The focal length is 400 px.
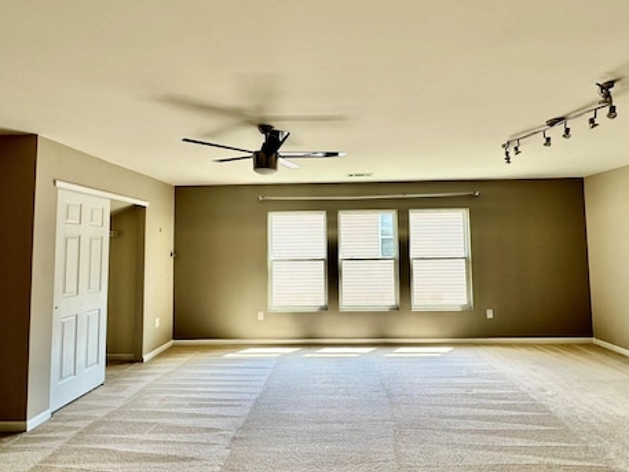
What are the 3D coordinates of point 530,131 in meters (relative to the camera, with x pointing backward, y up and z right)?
(-3.36, 0.91, 1.88)

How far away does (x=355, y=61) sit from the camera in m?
2.07

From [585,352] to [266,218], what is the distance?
4759 millimetres

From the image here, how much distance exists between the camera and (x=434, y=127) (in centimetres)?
325

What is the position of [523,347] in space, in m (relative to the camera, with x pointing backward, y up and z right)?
(-5.56, -1.57, 2.96)

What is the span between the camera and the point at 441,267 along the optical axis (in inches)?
234

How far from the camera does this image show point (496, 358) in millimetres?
4998

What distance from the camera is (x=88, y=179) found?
4.07 m

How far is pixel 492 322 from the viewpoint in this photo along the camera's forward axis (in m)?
5.81

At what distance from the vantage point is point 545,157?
4440 mm

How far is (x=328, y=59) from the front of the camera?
204 centimetres

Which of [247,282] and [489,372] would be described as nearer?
[489,372]

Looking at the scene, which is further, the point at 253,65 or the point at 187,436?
the point at 187,436

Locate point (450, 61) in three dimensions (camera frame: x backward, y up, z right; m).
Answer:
(-2.05, 0.93, 0.72)

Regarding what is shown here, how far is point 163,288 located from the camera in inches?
228

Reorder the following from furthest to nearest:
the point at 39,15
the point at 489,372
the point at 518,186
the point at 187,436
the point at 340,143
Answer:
the point at 518,186 > the point at 489,372 > the point at 340,143 > the point at 187,436 > the point at 39,15

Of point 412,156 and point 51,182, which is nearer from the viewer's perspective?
point 51,182

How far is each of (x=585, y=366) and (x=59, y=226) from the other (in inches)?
228

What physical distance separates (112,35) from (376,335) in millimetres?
5131

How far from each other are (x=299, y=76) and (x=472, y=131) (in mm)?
1849

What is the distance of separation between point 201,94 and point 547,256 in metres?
5.41

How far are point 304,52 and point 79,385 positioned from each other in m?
3.88

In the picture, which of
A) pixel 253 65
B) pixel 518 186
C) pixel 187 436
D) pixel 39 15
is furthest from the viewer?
pixel 518 186
